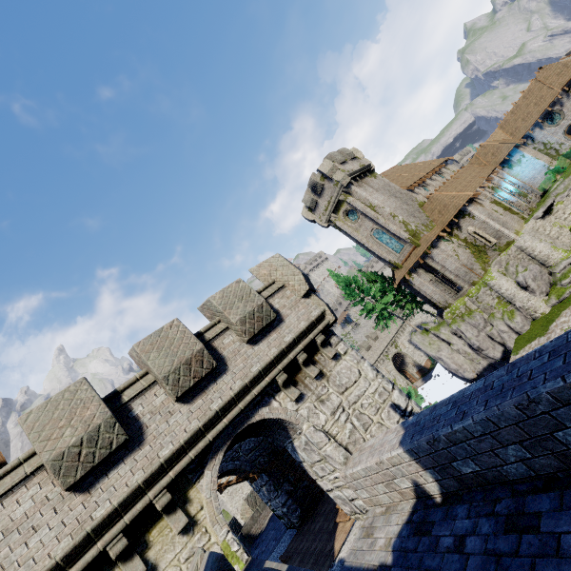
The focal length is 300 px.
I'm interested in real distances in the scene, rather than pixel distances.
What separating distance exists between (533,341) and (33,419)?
31143mm

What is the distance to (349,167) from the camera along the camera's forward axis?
113 feet

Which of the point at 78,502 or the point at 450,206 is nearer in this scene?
the point at 78,502

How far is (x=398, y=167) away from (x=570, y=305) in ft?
97.7

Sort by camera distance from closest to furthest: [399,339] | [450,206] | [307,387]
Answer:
[307,387] < [450,206] < [399,339]

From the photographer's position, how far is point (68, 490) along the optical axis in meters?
6.13

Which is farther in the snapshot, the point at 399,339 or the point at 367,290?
the point at 399,339

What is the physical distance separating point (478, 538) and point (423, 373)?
59.9 metres

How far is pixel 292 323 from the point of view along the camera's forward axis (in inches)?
402

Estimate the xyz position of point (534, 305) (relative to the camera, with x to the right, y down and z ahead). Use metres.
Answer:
(20.98, 1.70, 25.94)

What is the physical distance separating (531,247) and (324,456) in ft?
95.6

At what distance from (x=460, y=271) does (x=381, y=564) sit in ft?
95.9

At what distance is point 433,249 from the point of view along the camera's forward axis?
30.5 m

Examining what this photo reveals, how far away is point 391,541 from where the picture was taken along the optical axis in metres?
6.04

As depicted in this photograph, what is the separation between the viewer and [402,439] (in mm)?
6120

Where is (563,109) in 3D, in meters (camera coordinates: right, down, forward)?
(31.70, -20.02, 34.55)

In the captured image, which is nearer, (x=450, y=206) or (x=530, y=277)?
(x=530, y=277)

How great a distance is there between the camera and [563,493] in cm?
371

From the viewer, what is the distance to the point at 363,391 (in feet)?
32.3

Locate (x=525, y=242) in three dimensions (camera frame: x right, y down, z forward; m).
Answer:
(21.59, -3.91, 27.50)

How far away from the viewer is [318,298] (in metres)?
11.0

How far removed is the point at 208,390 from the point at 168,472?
1.96 m

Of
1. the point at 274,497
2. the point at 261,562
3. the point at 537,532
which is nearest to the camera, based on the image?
the point at 537,532
